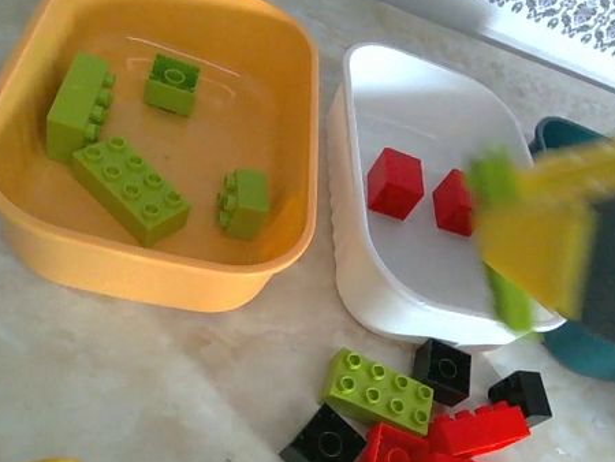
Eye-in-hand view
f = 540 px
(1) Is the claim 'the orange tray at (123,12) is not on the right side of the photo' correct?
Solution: yes
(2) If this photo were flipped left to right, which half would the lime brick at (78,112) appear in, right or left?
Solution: right
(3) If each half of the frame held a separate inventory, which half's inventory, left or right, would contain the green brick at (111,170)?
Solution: left
